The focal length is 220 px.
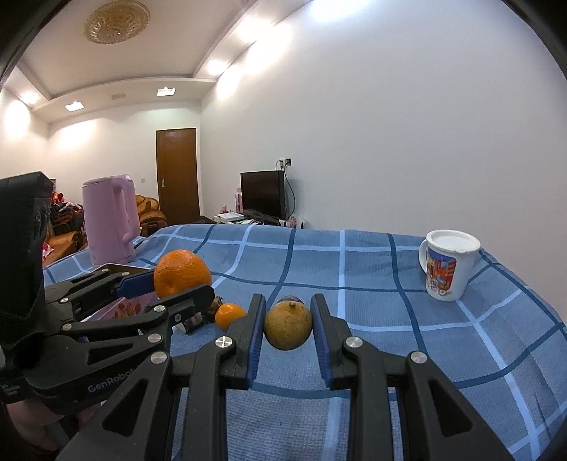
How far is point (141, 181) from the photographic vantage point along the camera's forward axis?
3518 millimetres

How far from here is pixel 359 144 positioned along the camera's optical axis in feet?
4.281

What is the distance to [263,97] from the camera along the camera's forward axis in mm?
2009

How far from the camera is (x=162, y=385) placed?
49 mm

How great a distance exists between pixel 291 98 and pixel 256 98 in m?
0.664

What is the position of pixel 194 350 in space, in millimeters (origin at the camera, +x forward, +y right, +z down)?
(214, -106, 123)

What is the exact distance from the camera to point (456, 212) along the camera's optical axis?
902 millimetres

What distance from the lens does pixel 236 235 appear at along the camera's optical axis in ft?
1.623

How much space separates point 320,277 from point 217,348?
33.0 cm

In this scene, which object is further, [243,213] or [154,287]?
[243,213]

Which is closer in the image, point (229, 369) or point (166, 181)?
point (229, 369)

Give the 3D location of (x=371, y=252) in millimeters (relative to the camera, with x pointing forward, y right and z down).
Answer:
(407, 167, 15)

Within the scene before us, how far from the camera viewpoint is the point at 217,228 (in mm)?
520

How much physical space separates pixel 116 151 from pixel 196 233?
14.344ft

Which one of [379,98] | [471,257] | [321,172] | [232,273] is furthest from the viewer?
[321,172]

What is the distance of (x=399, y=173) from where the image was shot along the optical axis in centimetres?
113.9

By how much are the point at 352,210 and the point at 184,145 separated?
3963 mm

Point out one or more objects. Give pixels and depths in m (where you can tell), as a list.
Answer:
- checked cloth [354,283]: 0.363 m
- brownish-yellow round fruit [288,327]: 0.101 m
- small orange [228,315]
